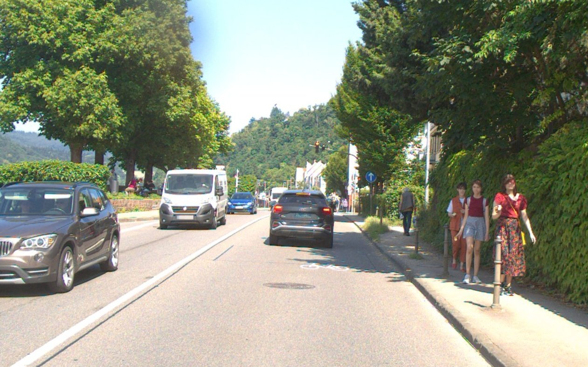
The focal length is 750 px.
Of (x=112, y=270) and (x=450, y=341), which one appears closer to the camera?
(x=450, y=341)

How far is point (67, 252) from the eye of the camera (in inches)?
421

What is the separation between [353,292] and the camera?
11.3 m

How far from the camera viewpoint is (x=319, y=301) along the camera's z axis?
33.8 ft

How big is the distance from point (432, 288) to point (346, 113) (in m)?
31.9

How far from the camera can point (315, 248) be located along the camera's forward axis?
19.4 meters

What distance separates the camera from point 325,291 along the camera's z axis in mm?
11225

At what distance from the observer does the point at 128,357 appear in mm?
6633

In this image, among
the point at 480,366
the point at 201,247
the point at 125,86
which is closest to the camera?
the point at 480,366

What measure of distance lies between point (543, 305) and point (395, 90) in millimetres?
8609

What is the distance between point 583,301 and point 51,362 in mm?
6831

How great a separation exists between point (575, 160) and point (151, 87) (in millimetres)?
40142

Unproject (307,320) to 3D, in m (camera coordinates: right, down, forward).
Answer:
(0.17, 1.52, 8.72)

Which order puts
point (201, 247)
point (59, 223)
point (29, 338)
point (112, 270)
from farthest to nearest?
point (201, 247) > point (112, 270) > point (59, 223) > point (29, 338)

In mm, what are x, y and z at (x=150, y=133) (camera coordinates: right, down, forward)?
(-11843, -3889, 62566)

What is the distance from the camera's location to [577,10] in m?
9.81

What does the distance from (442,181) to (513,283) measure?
10.3 meters

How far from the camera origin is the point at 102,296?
1011cm

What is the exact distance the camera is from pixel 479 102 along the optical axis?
1308 centimetres

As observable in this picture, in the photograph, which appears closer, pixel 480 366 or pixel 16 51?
pixel 480 366

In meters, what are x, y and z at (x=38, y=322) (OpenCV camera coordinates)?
(-2.73, 1.42, 8.10)

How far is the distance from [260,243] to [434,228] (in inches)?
226
